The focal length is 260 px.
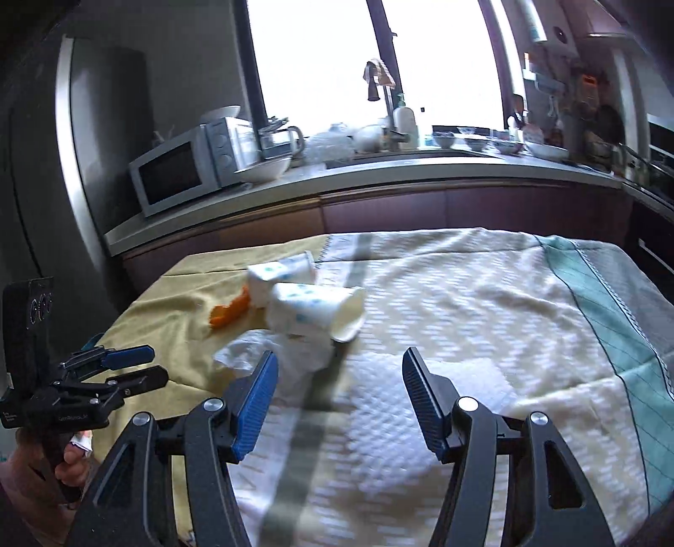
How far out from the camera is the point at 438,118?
107.5 centimetres

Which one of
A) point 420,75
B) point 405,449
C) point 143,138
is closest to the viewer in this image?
point 405,449

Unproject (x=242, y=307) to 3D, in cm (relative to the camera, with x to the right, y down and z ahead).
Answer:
(-12.0, 1.9, 30.6)

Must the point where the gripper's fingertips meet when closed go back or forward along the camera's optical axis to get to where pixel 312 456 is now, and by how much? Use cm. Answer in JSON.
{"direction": "forward", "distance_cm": 2.5}

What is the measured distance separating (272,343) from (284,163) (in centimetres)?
68.5

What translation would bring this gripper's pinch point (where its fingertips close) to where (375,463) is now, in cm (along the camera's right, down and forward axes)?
(2.3, 7.7, 1.4)

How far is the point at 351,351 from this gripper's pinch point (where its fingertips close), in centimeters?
10.8

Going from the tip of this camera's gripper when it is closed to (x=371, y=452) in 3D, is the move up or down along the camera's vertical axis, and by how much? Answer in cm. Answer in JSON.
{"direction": "down", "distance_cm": 7.2}

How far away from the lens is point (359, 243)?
1.309ft

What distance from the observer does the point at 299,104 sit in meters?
1.020

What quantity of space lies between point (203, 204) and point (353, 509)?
781mm

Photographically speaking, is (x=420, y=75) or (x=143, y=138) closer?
(x=143, y=138)

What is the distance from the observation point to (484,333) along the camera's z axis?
0.218 meters

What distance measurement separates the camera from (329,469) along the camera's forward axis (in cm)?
14.4

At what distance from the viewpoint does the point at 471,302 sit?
0.843 ft

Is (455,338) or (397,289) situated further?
(397,289)

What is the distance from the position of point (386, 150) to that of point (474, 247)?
0.853 metres

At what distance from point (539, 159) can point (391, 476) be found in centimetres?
124.1

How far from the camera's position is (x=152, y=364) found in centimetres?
24.9

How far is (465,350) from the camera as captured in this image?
20.8 cm

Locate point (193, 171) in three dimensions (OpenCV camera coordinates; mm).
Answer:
(-494, -413, 713)

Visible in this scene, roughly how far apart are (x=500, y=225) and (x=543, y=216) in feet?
0.677

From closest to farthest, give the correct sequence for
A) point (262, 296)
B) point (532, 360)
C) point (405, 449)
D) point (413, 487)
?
point (413, 487)
point (405, 449)
point (532, 360)
point (262, 296)

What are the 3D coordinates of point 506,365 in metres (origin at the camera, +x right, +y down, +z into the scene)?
(0.144, 0.063, 0.182)

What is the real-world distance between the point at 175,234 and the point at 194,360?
568 millimetres

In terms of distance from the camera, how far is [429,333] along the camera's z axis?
0.235 metres

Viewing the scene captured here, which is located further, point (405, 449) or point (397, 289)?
point (397, 289)
